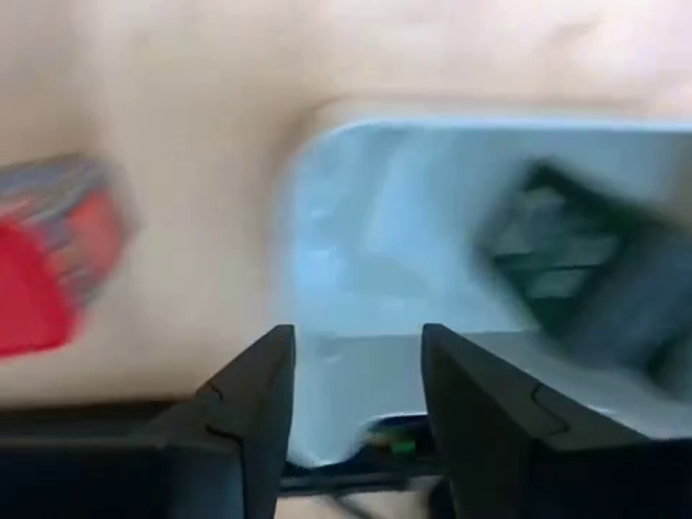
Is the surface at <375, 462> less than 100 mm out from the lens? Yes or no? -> No.
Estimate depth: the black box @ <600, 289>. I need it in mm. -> Around 182 mm.
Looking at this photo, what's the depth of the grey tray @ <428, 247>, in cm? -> Around 24 cm.
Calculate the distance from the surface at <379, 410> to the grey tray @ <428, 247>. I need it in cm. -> Around 8 cm.
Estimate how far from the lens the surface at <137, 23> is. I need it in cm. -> Around 18 cm.
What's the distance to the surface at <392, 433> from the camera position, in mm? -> Around 273 mm.
